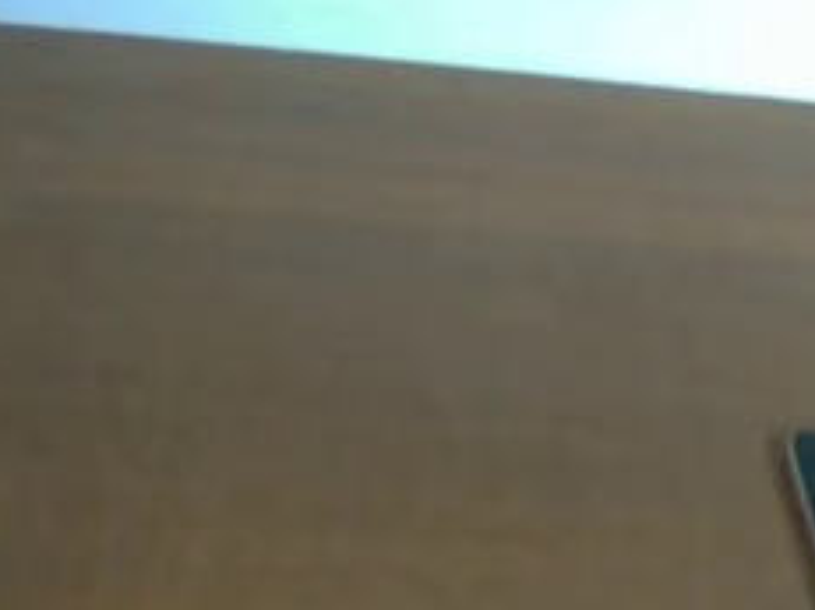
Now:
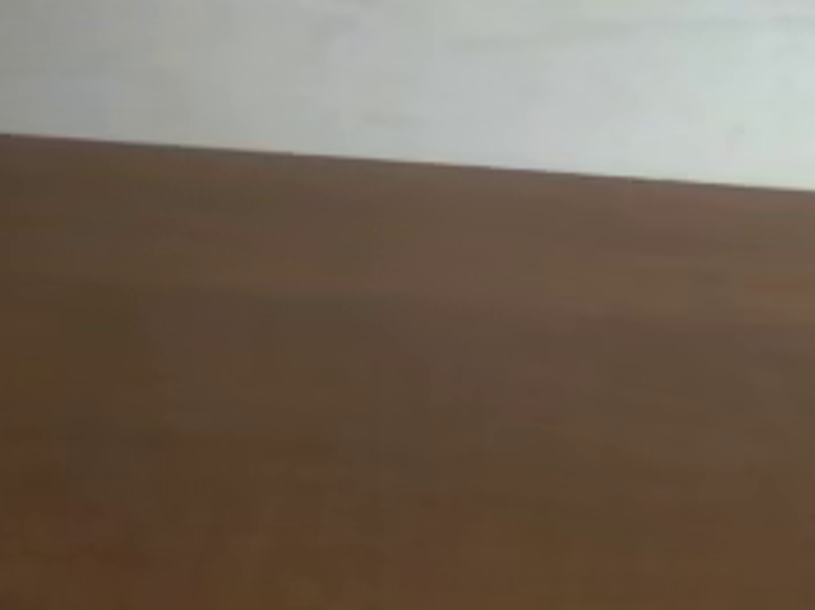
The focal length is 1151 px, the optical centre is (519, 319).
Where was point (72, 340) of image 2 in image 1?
[21, 262]
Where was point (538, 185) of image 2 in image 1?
[493, 86]
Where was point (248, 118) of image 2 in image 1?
[196, 7]
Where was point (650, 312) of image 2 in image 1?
[600, 235]
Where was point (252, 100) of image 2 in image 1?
out of view
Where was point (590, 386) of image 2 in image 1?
[537, 318]
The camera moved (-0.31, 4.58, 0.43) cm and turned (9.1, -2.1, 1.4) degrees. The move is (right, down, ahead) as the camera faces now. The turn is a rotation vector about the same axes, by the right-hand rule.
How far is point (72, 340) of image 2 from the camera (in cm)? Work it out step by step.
Same point in image 1: (21, 262)
Lens distortion: small
With the camera's turn undone = (21, 262) rotated by (-9.1, 2.1, -1.4) degrees = (69, 456)
Disparity in y = 456 - 340 = 116 px
Pixels from centre = 456 - 319 = 137 px
Depth = (focal length * move down - pixels from centre * move ahead) / disparity = (1151 * 4.58 - 137 * 0.43) / 116 = (5271.58 - 58.91) / 116 = 5212.67 / 116 = 44.9 cm
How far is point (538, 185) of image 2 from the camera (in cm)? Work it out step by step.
Same point in image 1: (493, 86)
Lens distortion: small
With the camera's turn undone = (493, 86) rotated by (-9.1, 2.1, -1.4) degrees = (532, 272)
Disparity in y = 272 - 185 = 87 px
Pixels from centre = 272 - 319 = -47 px
Depth = (focal length * move down - pixels from centre * move ahead) / disparity = (1151 * 4.58 - (-47) * 0.43) / 87 = (5271.58 - (-20.21)) / 87 = 5291.79 / 87 = 60.8 cm
